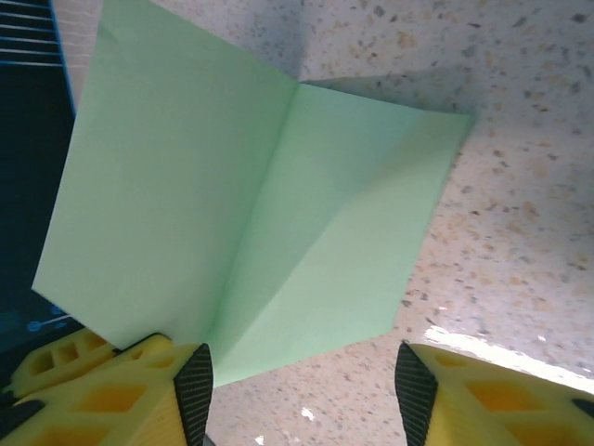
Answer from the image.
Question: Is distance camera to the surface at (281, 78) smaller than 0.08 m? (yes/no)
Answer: No

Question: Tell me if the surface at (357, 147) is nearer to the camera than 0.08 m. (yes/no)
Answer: No

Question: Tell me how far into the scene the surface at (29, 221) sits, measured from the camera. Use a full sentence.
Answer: Measured from the camera, the surface at (29, 221) is 0.638 m away.

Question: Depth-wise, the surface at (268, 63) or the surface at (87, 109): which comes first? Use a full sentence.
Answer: Comparing how far the surface at (268, 63) and the surface at (87, 109) are from the camera, the nearer is the surface at (87, 109).

